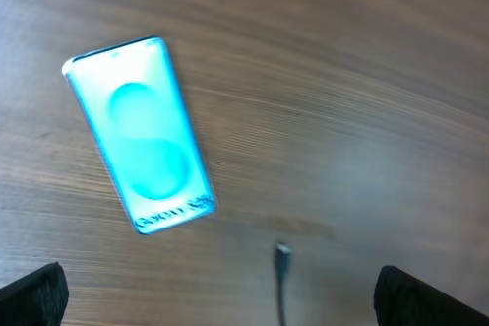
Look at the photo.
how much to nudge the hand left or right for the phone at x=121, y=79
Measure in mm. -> left by 75 mm
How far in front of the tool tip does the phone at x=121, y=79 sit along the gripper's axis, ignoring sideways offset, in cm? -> 16.6 cm
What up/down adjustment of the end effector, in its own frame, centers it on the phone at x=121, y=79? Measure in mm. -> up by 28 mm
